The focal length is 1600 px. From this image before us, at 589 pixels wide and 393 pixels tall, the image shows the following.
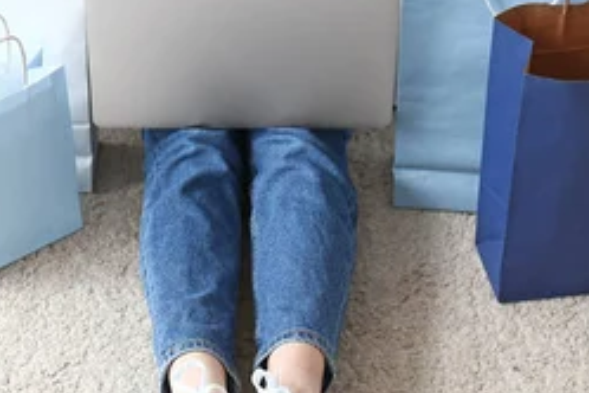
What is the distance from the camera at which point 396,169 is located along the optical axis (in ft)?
5.89

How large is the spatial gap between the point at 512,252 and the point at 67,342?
0.46 metres

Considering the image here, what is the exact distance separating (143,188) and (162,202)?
22cm

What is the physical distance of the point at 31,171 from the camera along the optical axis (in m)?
1.67

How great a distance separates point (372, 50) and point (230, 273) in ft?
0.91

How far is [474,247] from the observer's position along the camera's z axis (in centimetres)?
176

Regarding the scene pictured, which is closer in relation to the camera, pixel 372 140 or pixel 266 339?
pixel 266 339

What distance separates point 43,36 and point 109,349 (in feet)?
1.17

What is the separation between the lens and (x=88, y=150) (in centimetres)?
183

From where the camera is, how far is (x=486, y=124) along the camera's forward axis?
1.65 meters

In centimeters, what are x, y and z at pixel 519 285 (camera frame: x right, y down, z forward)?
(23, 9, 166)

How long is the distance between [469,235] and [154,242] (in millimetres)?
376

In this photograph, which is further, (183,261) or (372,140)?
(372,140)

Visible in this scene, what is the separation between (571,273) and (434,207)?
21 cm

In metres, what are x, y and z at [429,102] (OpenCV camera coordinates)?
(0.15, -0.10, 1.74)

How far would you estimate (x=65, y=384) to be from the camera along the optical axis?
1.57m

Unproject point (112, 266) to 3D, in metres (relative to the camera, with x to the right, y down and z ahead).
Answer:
(-0.20, 0.08, 1.72)

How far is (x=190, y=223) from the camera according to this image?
161 cm

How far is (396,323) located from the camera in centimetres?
166

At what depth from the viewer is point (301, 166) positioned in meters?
1.66

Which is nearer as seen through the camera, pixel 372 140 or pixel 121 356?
pixel 121 356
